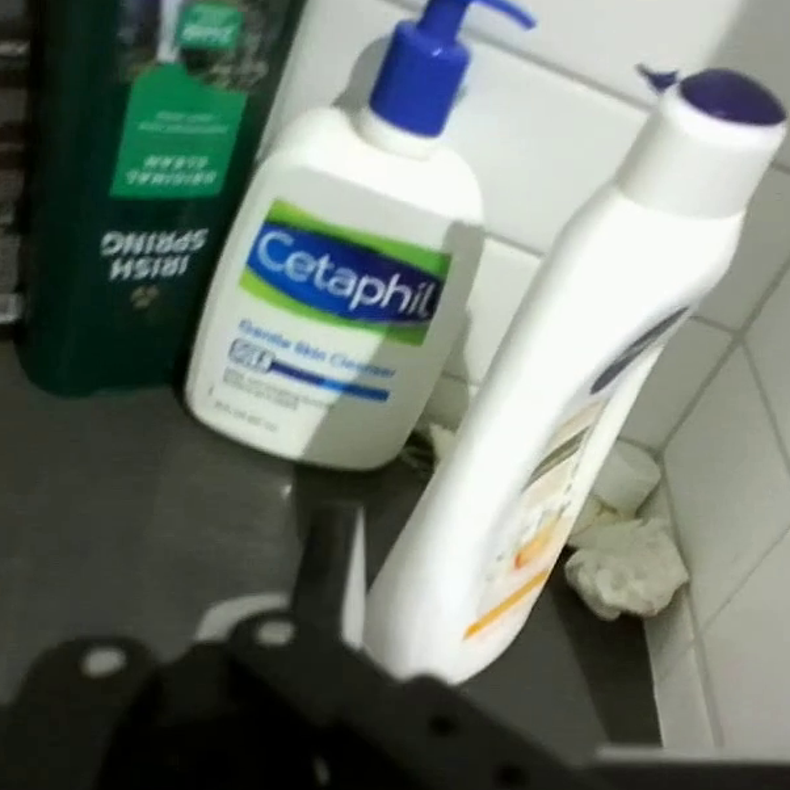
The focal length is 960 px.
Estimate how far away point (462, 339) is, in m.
0.452
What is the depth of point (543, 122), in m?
0.392
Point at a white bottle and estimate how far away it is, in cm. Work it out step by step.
Position in the image: (333, 315)
Opposite edges: (255, 174), (479, 261)
Size in pixels = sqrt((479 - 255)^2 + (261 - 174)^2) = 240 px
Actual size ≈ 9.0 cm
Distance from the camera = focal length * actual size / size in pixels = 960 * 9.0 / 240 = 36.0 cm
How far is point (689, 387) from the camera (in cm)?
45.8
